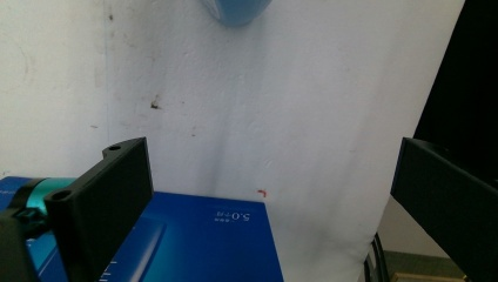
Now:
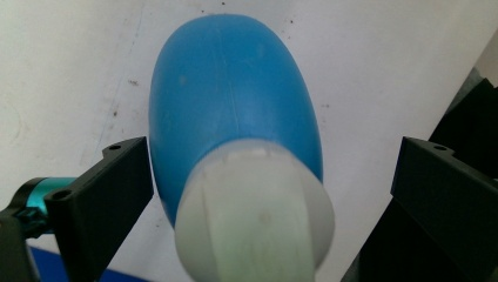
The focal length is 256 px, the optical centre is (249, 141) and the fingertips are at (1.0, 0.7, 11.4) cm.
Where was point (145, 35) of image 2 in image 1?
out of view
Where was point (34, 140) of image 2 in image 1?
[45, 70]
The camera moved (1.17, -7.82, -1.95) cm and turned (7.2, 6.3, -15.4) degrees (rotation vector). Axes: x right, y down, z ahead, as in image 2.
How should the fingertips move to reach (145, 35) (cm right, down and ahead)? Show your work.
In image 1: out of view, so can't triangulate
Estimated depth ≈ 20.9 cm
Right of the camera = (x - centre x) * depth / focal length = (145 - 249) * 20.9 / 256 = -8.5 cm
Down from the camera = (y - centre y) * depth / focal length = (35 - 141) * 20.9 / 256 = -8.7 cm
Offset = (right, down, depth) - fingertips = (-8.5, -8.7, 20.9) - (1.0, 0.7, 11.4) = (-9.5, -9.4, 9.5) cm
Would the fingertips close on that exact spot? no
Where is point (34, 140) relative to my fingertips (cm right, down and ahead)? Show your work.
In image 1: (45, 70)
Lens distortion: small
With the camera's turn undone = (45, 70) rotated by (-7.2, -6.3, 15.4) degrees = (29, 41)
Shift in y = 41 - 140 = -99 px
Pixels from centre = 41 - 141 = -100 px
Depth = (focal length * move down - pixels from centre * move ahead) / shift = (256 * (-7.82) - (-100) * (-1.95)) / (-99) = (-2001.92 - 195) / (-99) = -2196.92 / (-99) = 22.2 cm
Right of the camera ≈ -18.8 cm
Down from the camera ≈ -0.1 cm
Offset = (right, down, depth) - fingertips = (-18.8, -0.1, 22.2) - (1.0, 0.7, 11.4) = (-19.8, -0.8, 10.8) cm
Would the fingertips close on that exact spot? no
